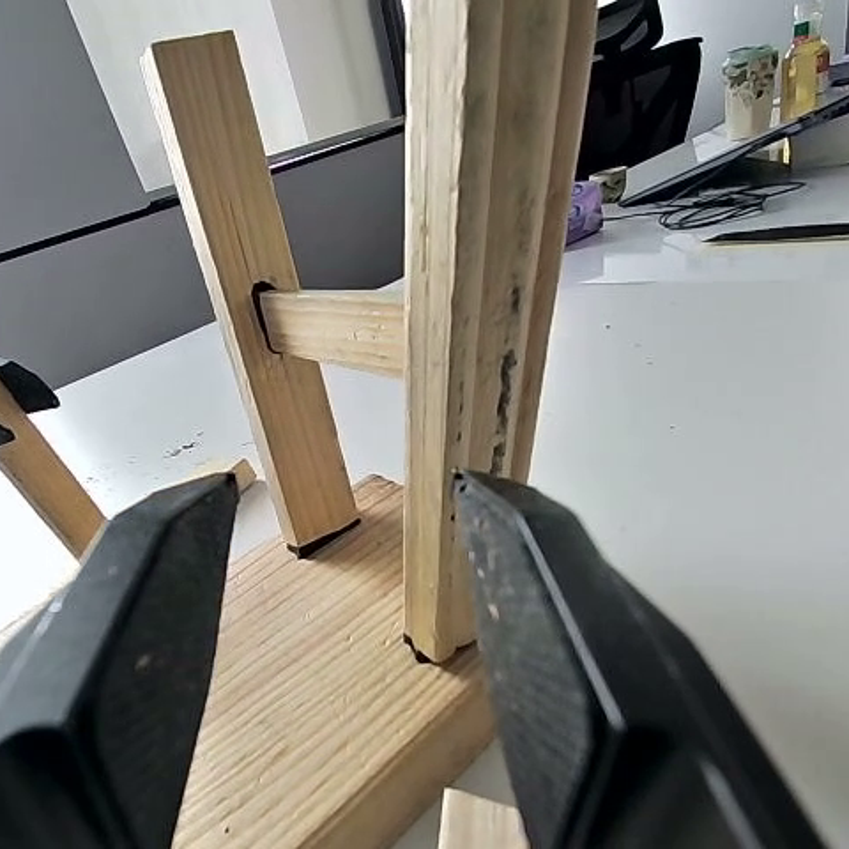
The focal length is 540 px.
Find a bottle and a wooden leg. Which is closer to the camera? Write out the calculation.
Bottle: pixel (807, 57), depth: about 84.8 cm
Wooden leg: pixel (193, 75), depth: about 20.1 cm
Depths: 20.1 < 84.8
Answer: wooden leg
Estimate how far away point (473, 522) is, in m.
0.09
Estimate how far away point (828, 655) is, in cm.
16.8
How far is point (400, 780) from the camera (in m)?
0.16
